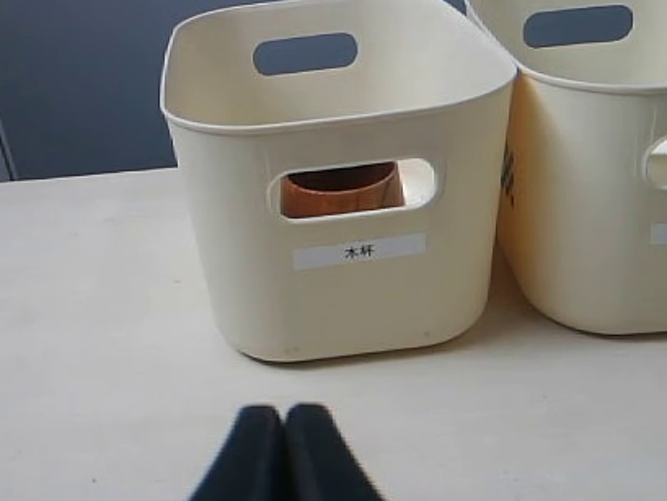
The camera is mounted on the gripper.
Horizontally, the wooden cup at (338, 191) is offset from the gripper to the right.
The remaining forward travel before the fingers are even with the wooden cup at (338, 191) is 38.8 cm.
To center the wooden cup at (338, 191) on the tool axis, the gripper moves 4.0 cm right and 7.0 cm down.
